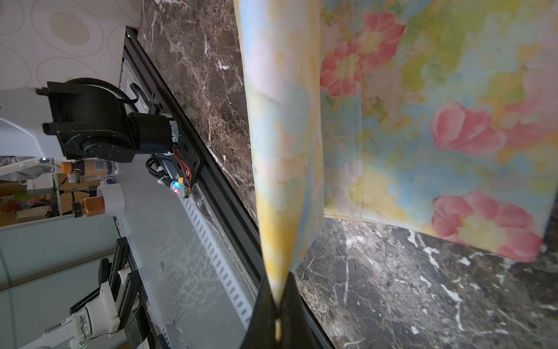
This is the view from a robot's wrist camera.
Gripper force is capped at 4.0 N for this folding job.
What depth would a depth sensor at the camera report for the cloth seen at (423, 121)? No need to be exact.
Approximately 142 mm
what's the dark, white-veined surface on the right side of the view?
It's a tabletop or counter with a dark marble-look finish.
Say which is nearer to the lens: the point at (350, 11) or the point at (473, 266).
The point at (473, 266)
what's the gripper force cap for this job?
4.0 N
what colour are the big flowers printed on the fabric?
Pink
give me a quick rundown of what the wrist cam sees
The gripper is holding up part of a pastel floral cloth, with the rest lying on a dark marble-look surface. On the left there's a black and white robot arm part with some wiring, next to a dark rail along the table edge. Behind that are a pale floor and some cluttered shelving.
